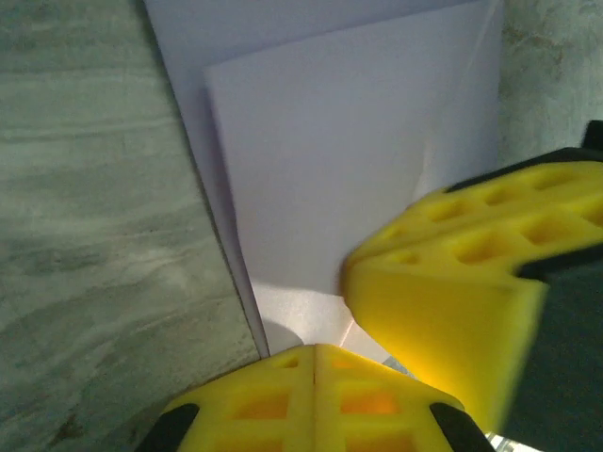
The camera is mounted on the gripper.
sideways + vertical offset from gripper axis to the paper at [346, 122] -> 7 mm to the right, then 58 mm up
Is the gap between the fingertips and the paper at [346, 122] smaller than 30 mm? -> no
